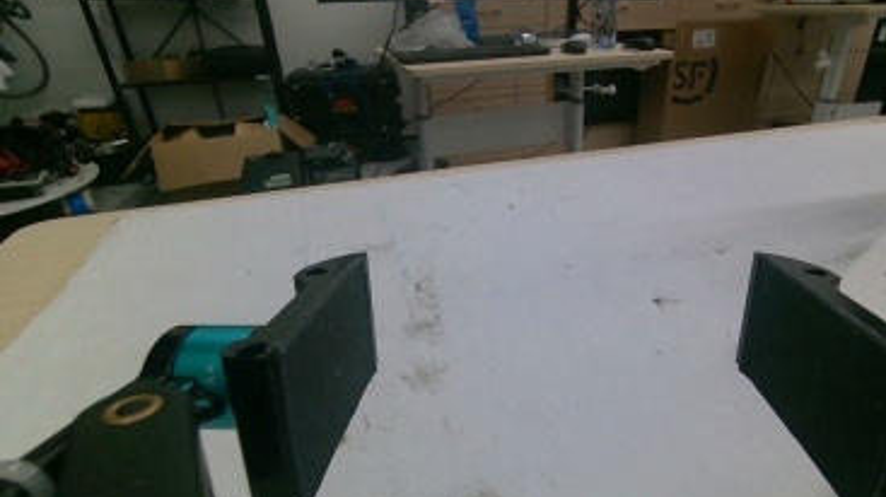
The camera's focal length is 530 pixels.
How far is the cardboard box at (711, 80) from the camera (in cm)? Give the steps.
Real span ≈ 56.6 cm
Edge pixels: (643, 80), (761, 80)
Span in pixels = 761 − 643 = 118 px
Depth = focal length × real span ÷ span in pixels = 530 × 56.6 ÷ 118 = 254.2 cm
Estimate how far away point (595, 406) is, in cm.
20.4
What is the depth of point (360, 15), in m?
2.705
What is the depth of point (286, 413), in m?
0.067
